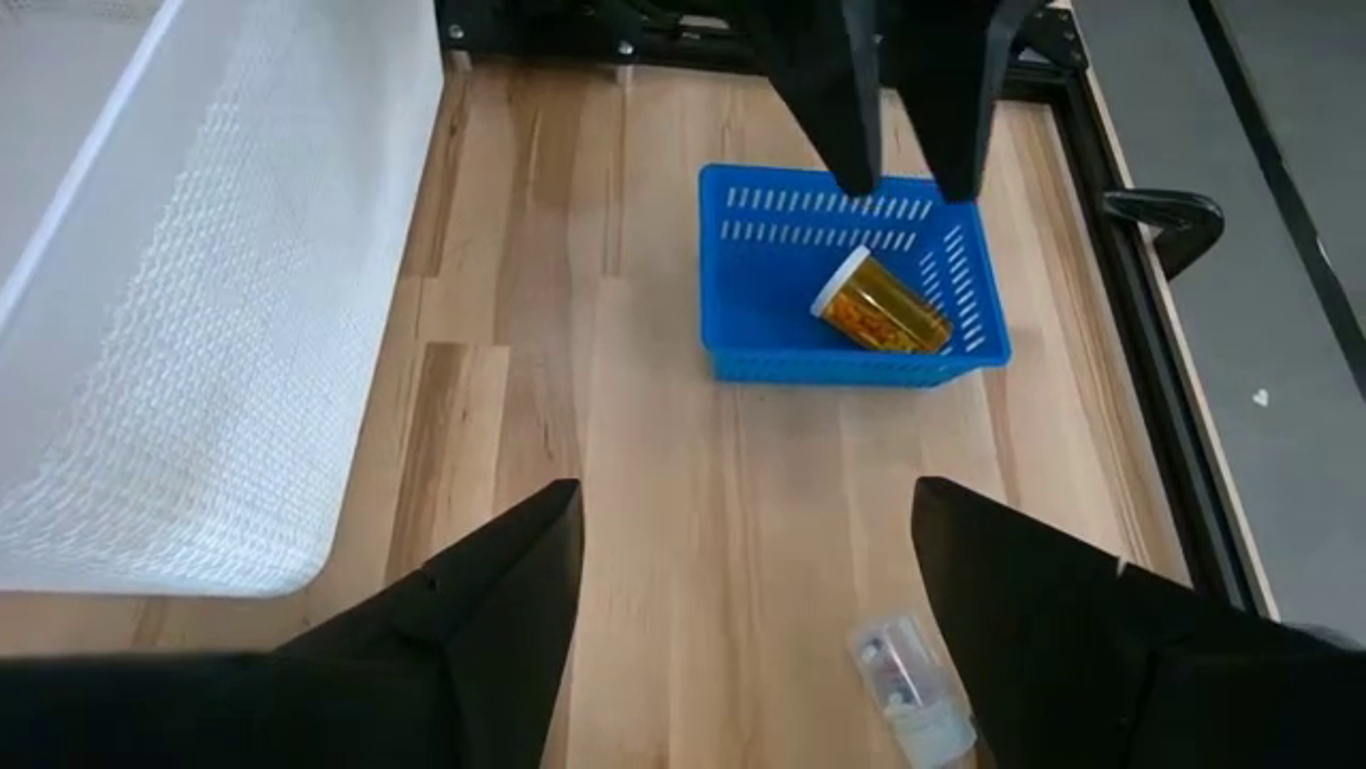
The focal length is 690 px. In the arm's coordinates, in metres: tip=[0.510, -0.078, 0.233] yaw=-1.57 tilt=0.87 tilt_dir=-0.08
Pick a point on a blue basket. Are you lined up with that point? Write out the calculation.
Blue basket: pixel (784, 225)
Going straight down, the gripper lands at: (671, 676)
Gap right in the picture ~ 0.059 m
Gap up in the picture ~ 0.239 m
Picture right, in the arm's axes = (cos(yaw), sin(yaw)) = (cos(-1.57), sin(-1.57)) = (0.001, -1.000)
Picture up, in the arm's axes = (-sin(yaw), cos(yaw)) = (1.000, 0.001)
Move = gap right * picture right + gap up * picture up = 0.059 * (0.001, -1.000) + 0.239 * (1.000, 0.001) = (0.239, -0.059) m
Target = tip + move = (0.510, -0.078) + (0.239, -0.059) = (0.749, -0.137) m
Length of the move = sqrt(0.239**2 + (-0.059)**2) = 0.246 m
Lined up (within 0.02 m)? 0.246 >= 0.02, so no
